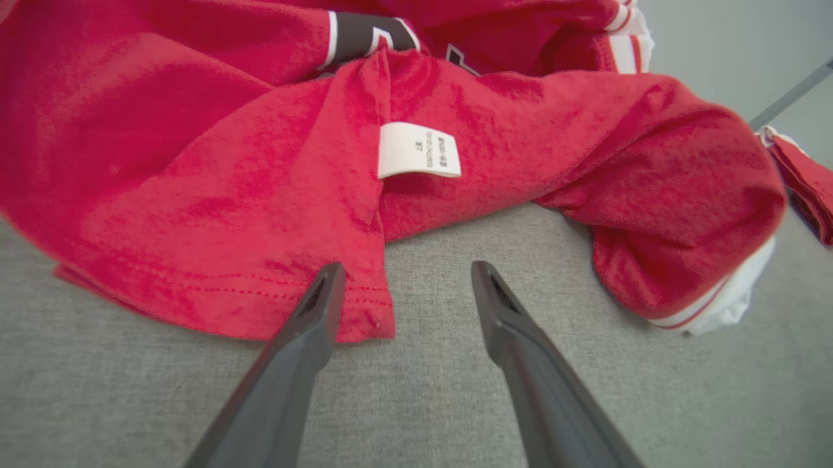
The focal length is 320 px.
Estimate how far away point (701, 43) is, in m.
0.720
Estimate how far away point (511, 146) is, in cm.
14.3
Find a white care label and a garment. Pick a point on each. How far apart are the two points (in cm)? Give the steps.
White care label: pixel (418, 148), depth: about 11.9 cm
Garment: pixel (163, 160), depth: about 11.4 cm
Offset in the image plane: about 9.3 cm
Depth offset = 11.9 - 11.4 = 0.5 cm
Straight-line distance = sqrt(offset in the image plane^2 + depth offset^2) = sqrt(9.3^2 + 0.5^2) = 9.3 cm
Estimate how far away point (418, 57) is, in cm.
14.4
